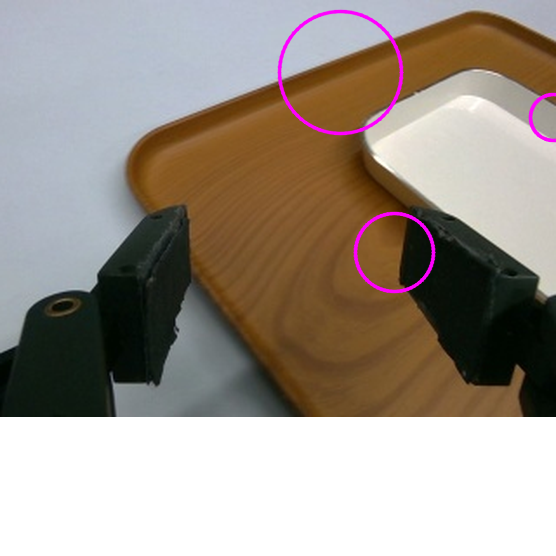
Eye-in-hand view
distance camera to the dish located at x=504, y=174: 24.2 cm.
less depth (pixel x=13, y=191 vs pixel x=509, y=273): Pixel x=509, y=273.
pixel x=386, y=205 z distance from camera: 21.0 cm.
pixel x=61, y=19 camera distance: 28.6 cm.
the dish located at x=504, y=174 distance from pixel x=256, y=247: 17.0 cm.
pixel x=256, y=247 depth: 18.1 cm.
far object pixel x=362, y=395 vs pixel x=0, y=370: Pixel x=362, y=395.
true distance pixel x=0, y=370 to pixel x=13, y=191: 16.0 cm.
